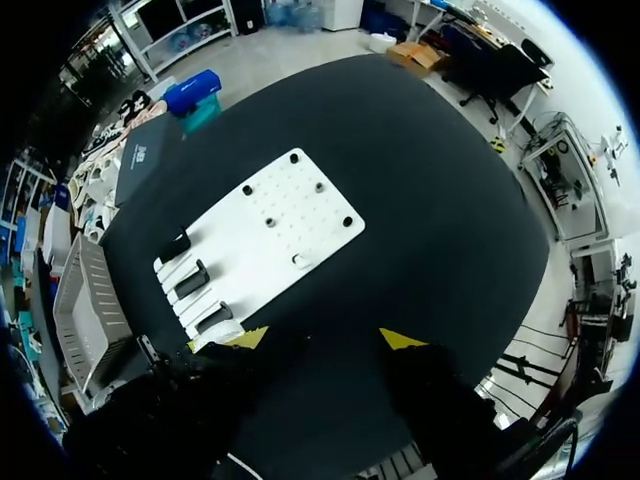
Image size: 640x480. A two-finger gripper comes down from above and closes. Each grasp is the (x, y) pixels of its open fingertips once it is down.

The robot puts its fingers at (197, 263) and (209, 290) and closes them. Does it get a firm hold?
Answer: Yes

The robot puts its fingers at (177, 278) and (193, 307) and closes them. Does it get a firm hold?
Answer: Yes

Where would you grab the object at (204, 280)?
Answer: [[191, 269], [205, 294]]

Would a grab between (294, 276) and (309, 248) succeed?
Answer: Yes

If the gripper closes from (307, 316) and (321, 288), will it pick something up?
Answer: No

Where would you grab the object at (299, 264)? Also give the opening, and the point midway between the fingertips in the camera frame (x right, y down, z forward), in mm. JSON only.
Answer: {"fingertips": [[295, 275], [308, 249]], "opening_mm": 35, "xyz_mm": [-28, 14, 262]}

